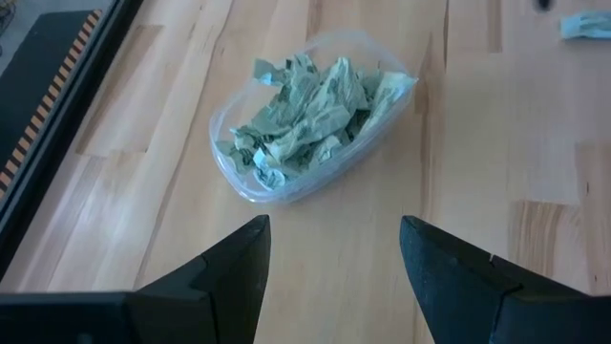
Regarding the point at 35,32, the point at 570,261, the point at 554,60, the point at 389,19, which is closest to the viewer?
the point at 570,261

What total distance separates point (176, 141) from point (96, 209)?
94 millimetres

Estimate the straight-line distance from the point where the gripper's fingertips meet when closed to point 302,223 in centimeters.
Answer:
12.8

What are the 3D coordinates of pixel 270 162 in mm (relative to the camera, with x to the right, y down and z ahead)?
(-24, -8, 198)

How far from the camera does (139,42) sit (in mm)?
354

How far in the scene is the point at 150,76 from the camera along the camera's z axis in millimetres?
330

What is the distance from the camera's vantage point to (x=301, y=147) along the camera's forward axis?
20.0 cm

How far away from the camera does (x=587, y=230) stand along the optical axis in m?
0.195

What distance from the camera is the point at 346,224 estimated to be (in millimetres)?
228

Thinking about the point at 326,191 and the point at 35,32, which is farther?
the point at 35,32

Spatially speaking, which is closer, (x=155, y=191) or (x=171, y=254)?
(x=171, y=254)

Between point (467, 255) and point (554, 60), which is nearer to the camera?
point (467, 255)

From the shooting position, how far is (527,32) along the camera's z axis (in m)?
0.256

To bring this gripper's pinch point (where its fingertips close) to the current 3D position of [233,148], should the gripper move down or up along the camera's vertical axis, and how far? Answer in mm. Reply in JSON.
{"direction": "up", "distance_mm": 38}

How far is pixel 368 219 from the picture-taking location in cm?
22.6

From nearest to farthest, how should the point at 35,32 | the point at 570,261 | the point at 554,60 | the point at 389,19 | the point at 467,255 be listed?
1. the point at 467,255
2. the point at 570,261
3. the point at 554,60
4. the point at 389,19
5. the point at 35,32

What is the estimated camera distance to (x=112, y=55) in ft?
1.153

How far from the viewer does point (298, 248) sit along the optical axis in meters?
0.229

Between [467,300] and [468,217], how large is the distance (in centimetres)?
16.2

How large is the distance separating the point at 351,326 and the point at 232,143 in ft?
0.494

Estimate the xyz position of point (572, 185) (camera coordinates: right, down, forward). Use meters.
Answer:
(0.178, 0.007, 0.206)

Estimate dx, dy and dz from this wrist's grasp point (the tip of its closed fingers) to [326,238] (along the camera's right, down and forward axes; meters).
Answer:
(0.003, 0.027, 0.118)

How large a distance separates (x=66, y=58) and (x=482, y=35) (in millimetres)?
2171

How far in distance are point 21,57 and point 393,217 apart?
2489mm

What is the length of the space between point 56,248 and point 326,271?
243 millimetres

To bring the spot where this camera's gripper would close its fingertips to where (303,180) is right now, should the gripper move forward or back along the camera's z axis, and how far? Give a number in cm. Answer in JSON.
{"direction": "forward", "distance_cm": 8.9}

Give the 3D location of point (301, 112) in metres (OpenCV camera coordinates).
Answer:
(-0.005, -0.043, 0.213)
